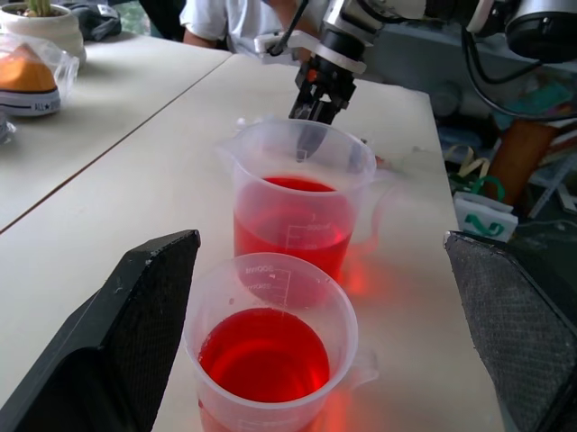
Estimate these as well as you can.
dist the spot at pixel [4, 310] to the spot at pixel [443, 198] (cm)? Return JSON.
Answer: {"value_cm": 39.1}
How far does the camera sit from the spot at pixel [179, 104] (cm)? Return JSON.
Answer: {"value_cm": 48.4}
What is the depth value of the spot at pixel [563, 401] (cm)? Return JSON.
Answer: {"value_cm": 6.1}
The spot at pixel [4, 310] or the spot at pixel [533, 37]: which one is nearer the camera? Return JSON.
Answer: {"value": "spot at pixel [4, 310]"}
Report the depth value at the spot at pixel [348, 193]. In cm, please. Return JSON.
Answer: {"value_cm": 20.5}
